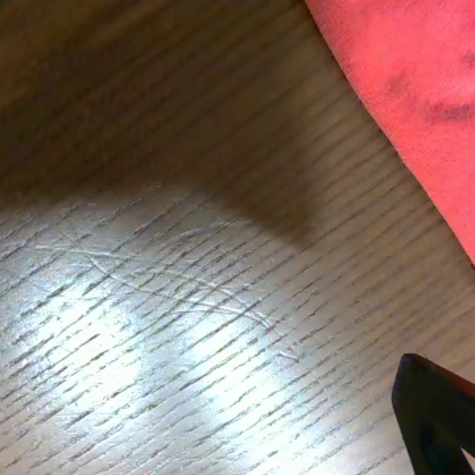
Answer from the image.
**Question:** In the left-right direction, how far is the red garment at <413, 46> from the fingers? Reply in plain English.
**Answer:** The off-center distance of the red garment at <413, 46> from the gripper centerline is 2 inches to the right.

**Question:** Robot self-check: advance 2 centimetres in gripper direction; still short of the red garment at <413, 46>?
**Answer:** yes

